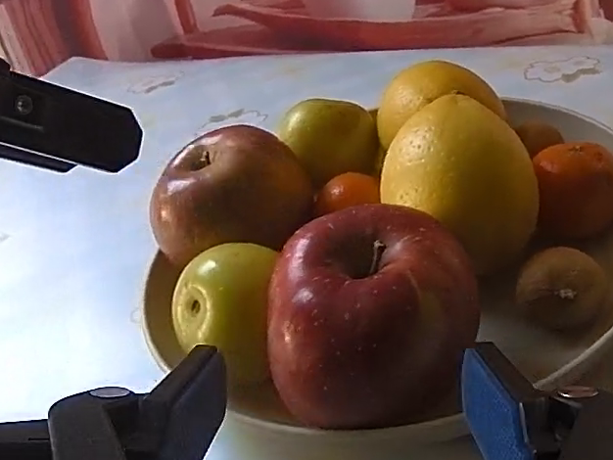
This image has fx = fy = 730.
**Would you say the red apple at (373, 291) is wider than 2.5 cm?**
Yes

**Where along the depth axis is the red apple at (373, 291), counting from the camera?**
Roughly 19.1 cm

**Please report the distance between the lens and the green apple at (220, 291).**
Roughly 23.7 cm

